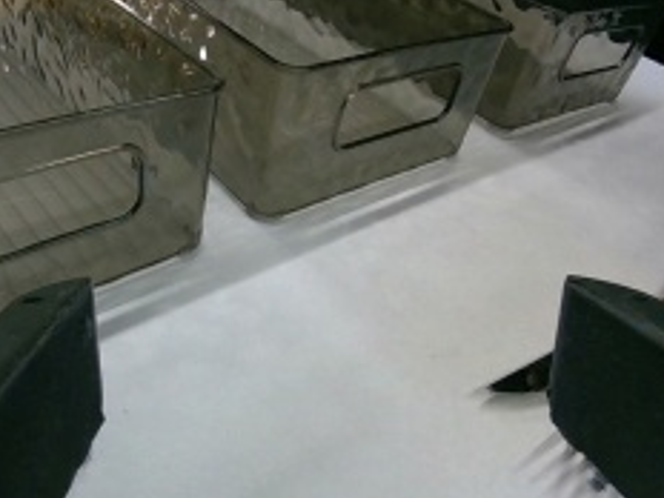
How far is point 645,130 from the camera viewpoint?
46.0 cm

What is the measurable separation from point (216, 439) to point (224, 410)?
1.1 centimetres

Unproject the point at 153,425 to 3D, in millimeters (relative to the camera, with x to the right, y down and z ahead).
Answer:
(-58, 57, 195)

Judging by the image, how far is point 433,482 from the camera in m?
0.204

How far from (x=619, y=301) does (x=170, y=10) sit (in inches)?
9.90

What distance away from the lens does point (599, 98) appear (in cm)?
46.3

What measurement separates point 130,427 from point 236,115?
0.465ft

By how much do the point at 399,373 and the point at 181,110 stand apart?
12.4cm

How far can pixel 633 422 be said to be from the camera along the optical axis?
0.085 meters

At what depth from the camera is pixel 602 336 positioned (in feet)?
0.296

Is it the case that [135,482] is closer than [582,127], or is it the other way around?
[135,482]

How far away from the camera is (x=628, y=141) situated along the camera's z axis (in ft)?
1.442

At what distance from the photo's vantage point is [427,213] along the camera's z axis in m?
0.322

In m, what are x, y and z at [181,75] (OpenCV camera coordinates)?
(-0.058, -0.066, 0.236)

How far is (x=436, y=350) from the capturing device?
9.82 inches

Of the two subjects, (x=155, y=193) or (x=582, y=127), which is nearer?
(x=155, y=193)

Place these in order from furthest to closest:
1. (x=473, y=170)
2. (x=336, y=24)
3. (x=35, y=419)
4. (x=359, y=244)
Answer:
1. (x=336, y=24)
2. (x=473, y=170)
3. (x=359, y=244)
4. (x=35, y=419)

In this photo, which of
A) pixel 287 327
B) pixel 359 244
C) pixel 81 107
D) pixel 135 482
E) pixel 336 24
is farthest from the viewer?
pixel 336 24

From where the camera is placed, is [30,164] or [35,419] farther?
[30,164]

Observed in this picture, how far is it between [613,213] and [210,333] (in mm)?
248

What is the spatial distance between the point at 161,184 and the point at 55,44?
0.473ft

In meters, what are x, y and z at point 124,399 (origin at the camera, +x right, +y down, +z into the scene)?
(-0.069, 0.050, 0.200)

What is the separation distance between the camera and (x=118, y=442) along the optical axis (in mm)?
188
